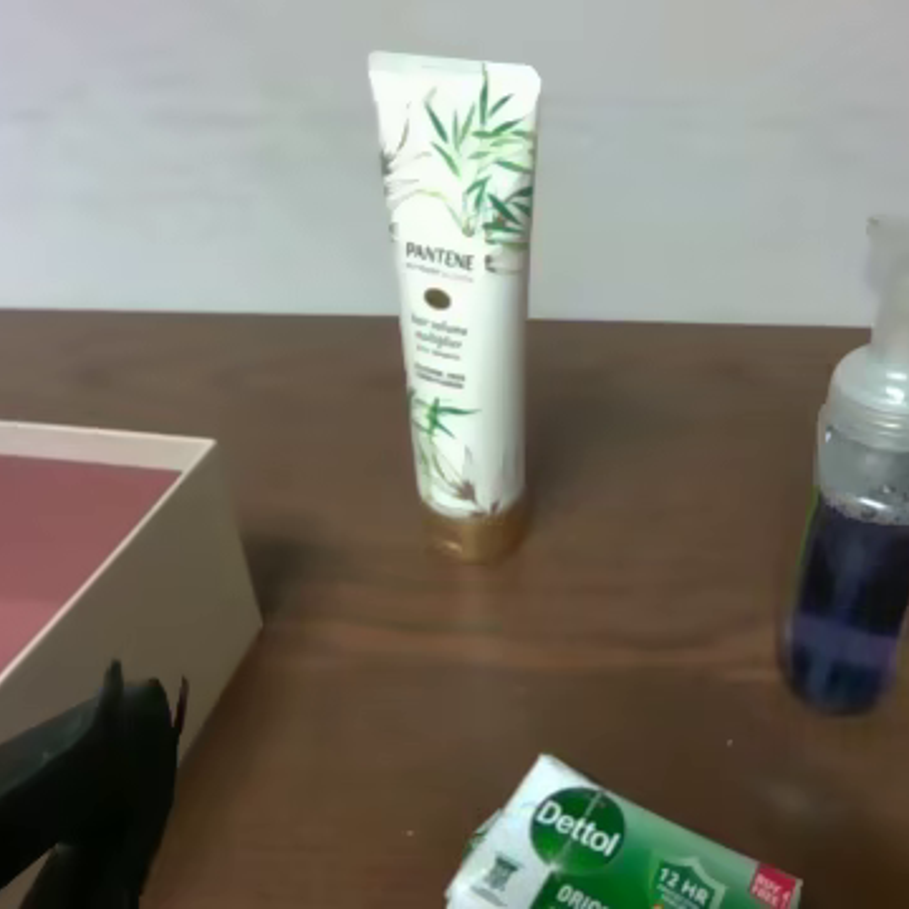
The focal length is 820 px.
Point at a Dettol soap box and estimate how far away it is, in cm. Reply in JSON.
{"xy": [574, 849], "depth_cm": 22.8}
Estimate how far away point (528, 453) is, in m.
0.457
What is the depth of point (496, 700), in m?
0.309
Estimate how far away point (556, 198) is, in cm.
56.6
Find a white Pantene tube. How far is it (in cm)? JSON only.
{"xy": [458, 104], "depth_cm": 28.8}
